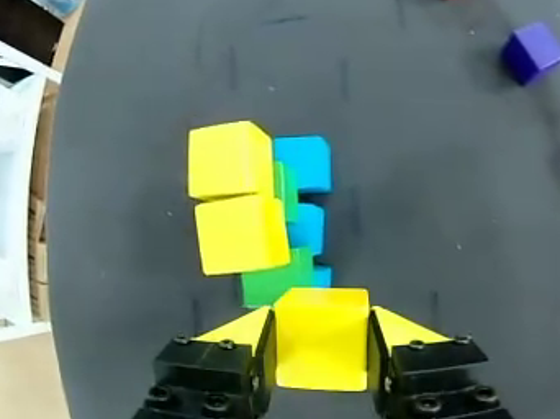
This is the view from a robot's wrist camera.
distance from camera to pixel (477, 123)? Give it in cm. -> approx. 19.4 centimetres
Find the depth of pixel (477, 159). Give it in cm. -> approx. 19.3 centimetres
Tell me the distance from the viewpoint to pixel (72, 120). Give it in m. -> approx. 0.293 metres
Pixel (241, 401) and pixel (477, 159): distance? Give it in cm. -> approx. 19.9 centimetres
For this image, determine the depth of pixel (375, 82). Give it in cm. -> approx. 21.4 centimetres
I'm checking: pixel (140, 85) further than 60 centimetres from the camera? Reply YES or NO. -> NO
